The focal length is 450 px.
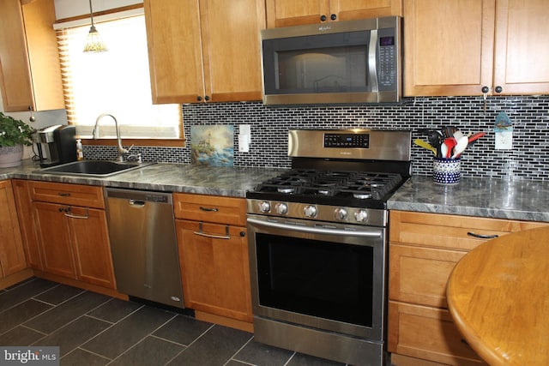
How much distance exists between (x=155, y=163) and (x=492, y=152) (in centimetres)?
239

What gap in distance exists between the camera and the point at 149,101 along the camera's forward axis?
11.5 feet

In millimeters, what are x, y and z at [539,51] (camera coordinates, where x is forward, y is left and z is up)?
(2010, -1192, 591)

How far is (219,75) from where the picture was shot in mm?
2773

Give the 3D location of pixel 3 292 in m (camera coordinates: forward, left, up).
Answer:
(3.36, 2.04, -0.83)

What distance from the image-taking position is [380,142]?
2623mm

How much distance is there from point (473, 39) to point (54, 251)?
10.2 feet

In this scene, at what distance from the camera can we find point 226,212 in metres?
2.50

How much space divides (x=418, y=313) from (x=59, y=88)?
11.2 feet

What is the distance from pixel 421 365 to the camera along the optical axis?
7.25ft

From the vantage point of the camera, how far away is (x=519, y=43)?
2.04 m

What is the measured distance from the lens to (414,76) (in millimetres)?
2252

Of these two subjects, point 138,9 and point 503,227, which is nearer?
point 503,227

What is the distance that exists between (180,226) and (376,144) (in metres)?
1.26

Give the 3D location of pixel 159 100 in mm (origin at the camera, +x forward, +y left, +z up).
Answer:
(3037, 779, 560)

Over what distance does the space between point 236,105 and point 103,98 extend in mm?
1371

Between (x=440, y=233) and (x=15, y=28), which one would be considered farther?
(x=15, y=28)

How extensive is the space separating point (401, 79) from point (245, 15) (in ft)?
3.21

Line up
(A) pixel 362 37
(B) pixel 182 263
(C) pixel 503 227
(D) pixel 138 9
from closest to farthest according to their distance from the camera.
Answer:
(C) pixel 503 227 → (A) pixel 362 37 → (B) pixel 182 263 → (D) pixel 138 9

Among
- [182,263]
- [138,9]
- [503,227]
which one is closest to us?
[503,227]

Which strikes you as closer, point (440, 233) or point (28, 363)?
point (440, 233)

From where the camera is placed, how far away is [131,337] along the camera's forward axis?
266 cm

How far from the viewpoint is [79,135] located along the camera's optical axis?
3.98 m
